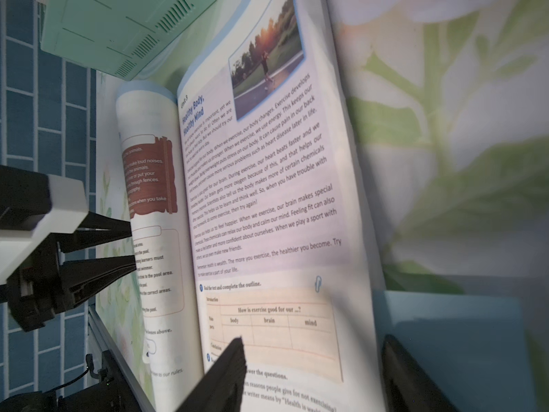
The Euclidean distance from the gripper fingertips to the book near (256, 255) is 6 centimetres.
